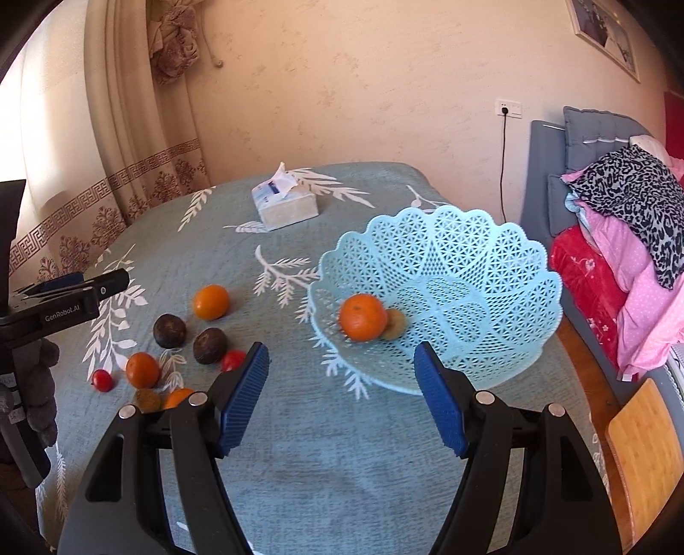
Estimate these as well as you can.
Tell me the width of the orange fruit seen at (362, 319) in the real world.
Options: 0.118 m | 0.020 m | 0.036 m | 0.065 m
0.036 m
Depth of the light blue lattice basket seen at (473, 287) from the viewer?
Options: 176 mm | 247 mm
247 mm
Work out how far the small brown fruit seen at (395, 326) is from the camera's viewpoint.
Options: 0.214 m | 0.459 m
0.214 m
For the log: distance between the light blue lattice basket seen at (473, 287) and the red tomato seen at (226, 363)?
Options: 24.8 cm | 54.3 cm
24.8 cm
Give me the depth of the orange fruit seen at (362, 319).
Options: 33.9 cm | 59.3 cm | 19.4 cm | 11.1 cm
19.4 cm
